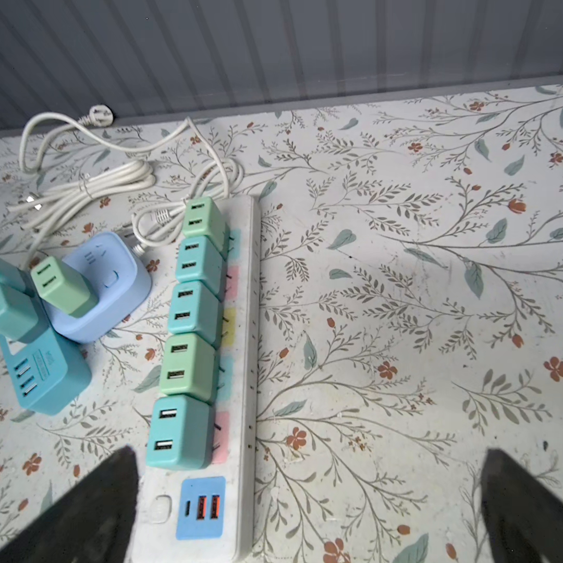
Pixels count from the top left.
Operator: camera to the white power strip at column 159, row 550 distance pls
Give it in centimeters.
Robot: 24.2 cm
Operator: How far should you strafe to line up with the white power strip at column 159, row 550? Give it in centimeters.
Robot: 10.1 cm to the left
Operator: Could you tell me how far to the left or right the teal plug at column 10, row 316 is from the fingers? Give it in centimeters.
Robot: 26.8 cm to the left
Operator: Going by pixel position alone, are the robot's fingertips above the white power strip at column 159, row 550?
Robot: yes
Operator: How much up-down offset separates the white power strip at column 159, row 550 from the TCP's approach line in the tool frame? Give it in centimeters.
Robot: 18.5 cm down
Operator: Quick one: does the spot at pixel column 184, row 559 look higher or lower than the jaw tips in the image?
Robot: lower
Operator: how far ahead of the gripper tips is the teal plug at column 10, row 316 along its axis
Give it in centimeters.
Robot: 20.7 cm
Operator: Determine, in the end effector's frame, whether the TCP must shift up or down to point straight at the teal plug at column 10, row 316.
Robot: down
